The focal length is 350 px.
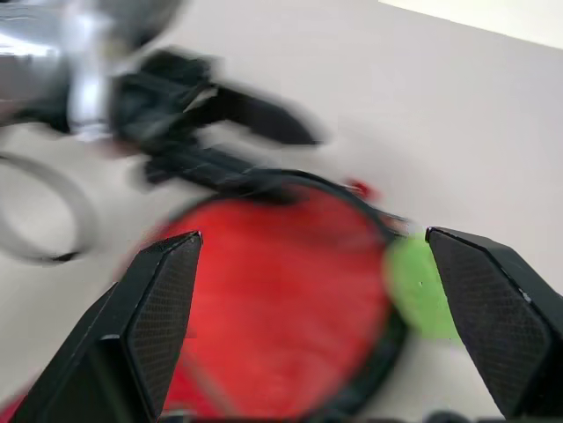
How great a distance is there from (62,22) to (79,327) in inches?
6.79

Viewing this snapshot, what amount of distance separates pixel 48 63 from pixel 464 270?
0.212m

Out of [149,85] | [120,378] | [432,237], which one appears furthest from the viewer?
[149,85]

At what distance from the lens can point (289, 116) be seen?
21.1 centimetres

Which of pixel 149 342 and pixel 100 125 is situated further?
pixel 100 125

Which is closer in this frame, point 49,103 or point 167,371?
point 167,371

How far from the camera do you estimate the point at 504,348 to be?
2.73 inches

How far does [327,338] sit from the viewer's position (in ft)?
0.660

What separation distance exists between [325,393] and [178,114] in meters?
0.169

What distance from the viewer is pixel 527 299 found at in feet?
0.211

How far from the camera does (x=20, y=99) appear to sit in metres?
0.186

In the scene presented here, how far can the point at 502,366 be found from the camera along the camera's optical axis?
70 millimetres

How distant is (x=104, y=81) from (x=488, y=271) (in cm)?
18.7

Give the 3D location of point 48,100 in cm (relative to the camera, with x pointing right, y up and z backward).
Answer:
(-12.4, 6.0, -18.6)

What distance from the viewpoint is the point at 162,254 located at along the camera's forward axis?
0.259 ft

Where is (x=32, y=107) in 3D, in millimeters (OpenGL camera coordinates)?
(-135, 57, -189)

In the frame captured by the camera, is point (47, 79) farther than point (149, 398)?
Yes

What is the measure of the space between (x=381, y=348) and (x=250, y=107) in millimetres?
161

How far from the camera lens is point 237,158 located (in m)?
0.198

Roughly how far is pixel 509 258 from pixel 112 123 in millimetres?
185

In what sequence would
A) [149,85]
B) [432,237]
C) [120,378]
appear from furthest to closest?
[149,85] > [432,237] > [120,378]

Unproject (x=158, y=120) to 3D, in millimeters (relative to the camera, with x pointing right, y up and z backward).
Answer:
(-62, 48, -182)

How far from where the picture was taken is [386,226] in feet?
0.775
